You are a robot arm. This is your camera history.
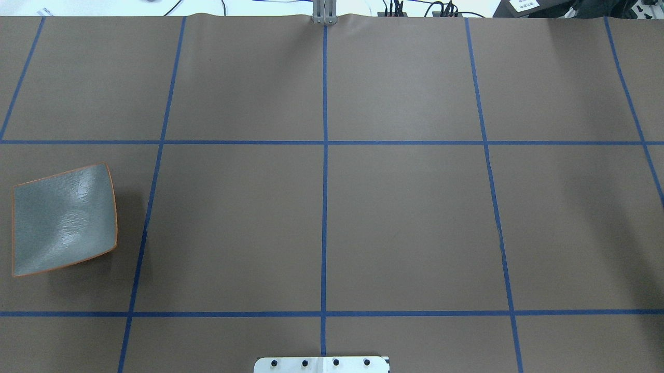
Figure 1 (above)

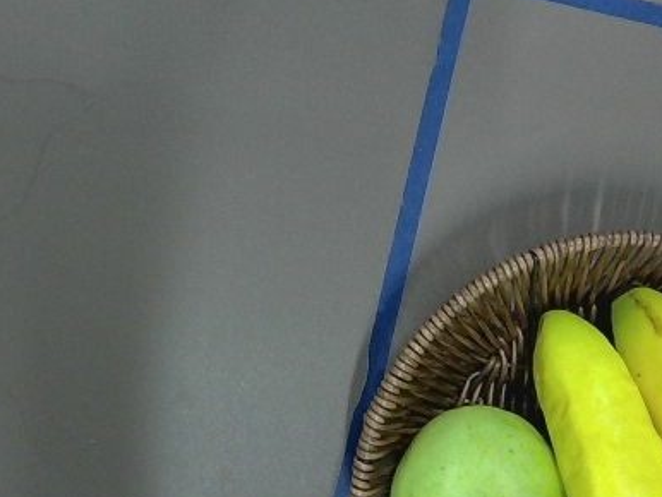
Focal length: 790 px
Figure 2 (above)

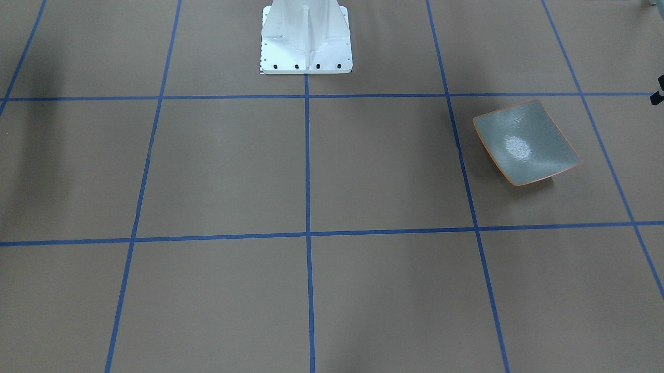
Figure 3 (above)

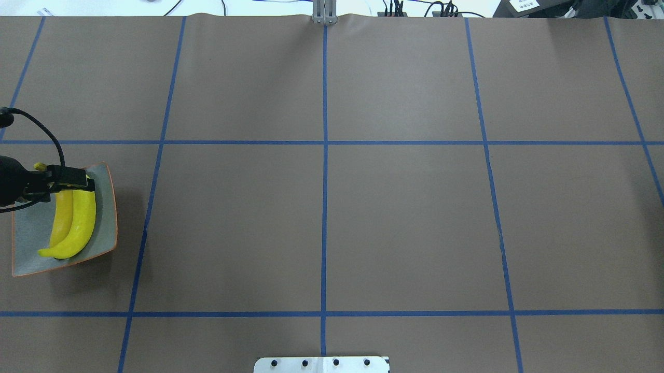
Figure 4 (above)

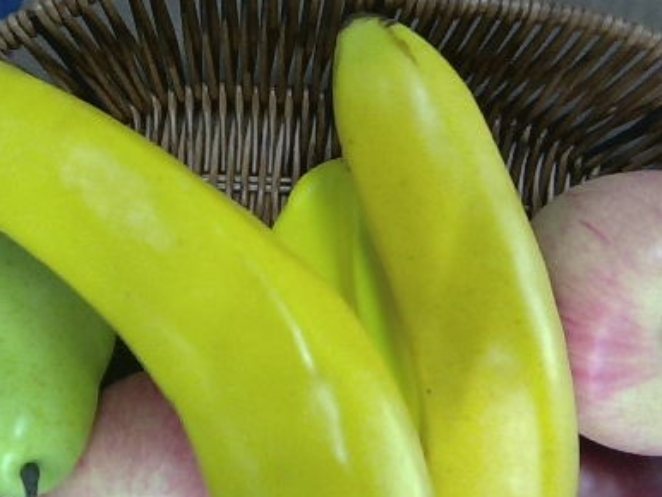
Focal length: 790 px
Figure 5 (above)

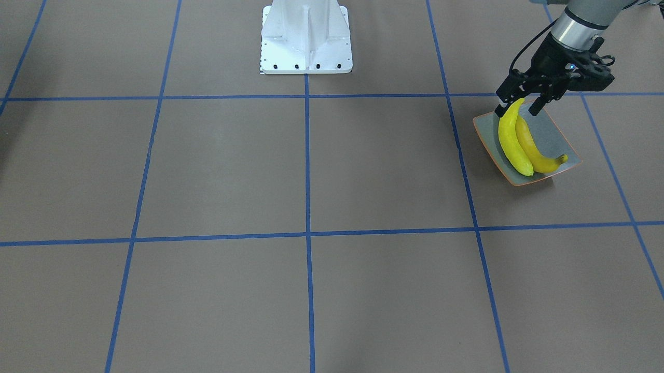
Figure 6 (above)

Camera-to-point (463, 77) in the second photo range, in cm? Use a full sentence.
Along the camera's viewing axis, point (463, 77) in the second photo is 36.3 cm out.
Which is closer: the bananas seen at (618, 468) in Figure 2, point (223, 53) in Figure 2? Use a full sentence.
Comparing how far the bananas seen at (618, 468) in Figure 2 and point (223, 53) in Figure 2 are from the camera, the nearer is the bananas seen at (618, 468) in Figure 2.
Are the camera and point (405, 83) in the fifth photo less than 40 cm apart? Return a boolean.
true
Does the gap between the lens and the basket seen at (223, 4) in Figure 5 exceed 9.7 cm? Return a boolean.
true
